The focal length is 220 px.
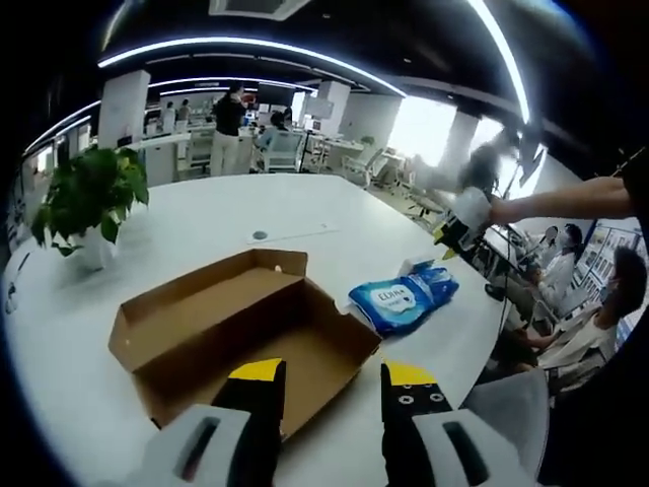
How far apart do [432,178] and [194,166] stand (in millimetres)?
3630

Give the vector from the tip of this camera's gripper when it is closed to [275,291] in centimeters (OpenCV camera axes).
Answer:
(-8.1, -1.1, 17.2)

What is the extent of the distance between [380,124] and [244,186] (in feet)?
15.425

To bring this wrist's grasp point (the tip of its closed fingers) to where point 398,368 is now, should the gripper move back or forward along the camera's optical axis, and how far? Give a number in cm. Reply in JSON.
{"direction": "back", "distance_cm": 2.6}

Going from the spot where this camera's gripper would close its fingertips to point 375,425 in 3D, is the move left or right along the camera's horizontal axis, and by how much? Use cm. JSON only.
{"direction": "right", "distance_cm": 6.3}

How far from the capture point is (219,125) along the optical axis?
180.6cm

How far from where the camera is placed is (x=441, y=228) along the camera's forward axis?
1.525 feet

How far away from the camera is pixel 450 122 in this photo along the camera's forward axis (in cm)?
300.6

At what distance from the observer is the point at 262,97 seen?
6.951 feet

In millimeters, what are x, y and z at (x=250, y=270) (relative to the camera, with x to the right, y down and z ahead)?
(-166, 13, 405)

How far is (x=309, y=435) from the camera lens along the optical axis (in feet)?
0.704

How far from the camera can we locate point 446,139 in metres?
3.197

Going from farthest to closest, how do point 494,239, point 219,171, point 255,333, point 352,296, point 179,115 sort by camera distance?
point 179,115 > point 219,171 > point 494,239 > point 352,296 > point 255,333

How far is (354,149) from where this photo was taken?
3.173 metres

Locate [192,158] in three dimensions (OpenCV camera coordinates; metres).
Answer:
(-1.833, -1.358, 2.057)

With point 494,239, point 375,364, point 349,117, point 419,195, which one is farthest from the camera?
point 349,117

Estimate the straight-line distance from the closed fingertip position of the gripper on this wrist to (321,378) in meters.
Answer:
0.203

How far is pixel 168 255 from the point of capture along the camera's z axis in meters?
0.398

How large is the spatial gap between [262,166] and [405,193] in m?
2.561

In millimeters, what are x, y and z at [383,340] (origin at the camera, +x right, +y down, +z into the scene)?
(93, 143, 376)

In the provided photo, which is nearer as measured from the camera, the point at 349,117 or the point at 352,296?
the point at 352,296

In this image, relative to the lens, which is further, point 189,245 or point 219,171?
point 219,171

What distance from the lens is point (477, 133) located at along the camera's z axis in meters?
2.695

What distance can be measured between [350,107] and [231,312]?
20.097 ft

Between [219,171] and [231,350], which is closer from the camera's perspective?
[231,350]

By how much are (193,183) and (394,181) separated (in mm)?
3736

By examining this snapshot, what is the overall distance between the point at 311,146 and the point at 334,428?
14.477ft
